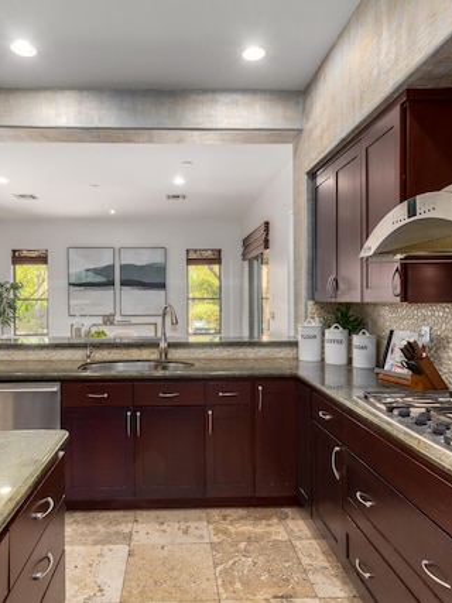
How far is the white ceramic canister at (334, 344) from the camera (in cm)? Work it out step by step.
Opposite edges: (337, 323), (336, 365)
Real size ≈ 28.5 cm
Size in pixels = √((337 - 336)² + (365 - 323)²) = 42 px
Focal length ≈ 450 px
Depth = focal length × real size / size in pixels = 450 × 28.5 / 42 = 305.4 cm
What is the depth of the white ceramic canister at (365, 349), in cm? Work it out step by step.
Opposite edges: (363, 329), (363, 369)
Real size ≈ 25.6 cm
Size in pixels = 369 - 329 = 40 px
Depth = focal length × real size / size in pixels = 450 × 25.6 / 40 = 288.0 cm
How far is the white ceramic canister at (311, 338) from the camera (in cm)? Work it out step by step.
Opposite edges: (310, 318), (310, 362)
Real size ≈ 30.9 cm
Size in pixels = 362 - 318 = 44 px
Depth = focal length × real size / size in pixels = 450 × 30.9 / 44 = 316.0 cm
